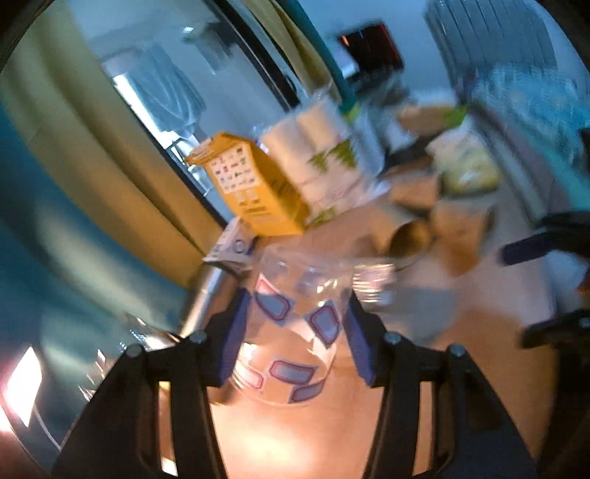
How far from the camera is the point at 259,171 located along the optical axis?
38.6 cm

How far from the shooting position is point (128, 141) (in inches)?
11.37

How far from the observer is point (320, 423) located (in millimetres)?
202

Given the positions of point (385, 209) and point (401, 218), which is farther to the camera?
point (385, 209)

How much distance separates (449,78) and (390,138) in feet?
6.029

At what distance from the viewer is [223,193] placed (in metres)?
0.478

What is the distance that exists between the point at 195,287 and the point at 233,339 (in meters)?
0.358

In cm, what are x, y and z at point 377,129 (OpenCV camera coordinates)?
(19.7, -25.6, 45.7)

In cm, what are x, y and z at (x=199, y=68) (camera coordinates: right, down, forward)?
(-75.2, -137.6, 132.0)

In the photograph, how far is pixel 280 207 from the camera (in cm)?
42.5

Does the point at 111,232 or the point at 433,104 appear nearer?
the point at 111,232

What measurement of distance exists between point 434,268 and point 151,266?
0.453 metres

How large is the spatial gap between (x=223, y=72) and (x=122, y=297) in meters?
1.965

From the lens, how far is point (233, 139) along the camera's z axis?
337 millimetres

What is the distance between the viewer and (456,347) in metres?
0.062

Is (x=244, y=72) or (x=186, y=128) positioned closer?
(x=186, y=128)

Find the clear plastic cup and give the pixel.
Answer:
[295, 324]

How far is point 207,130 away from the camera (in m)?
1.662
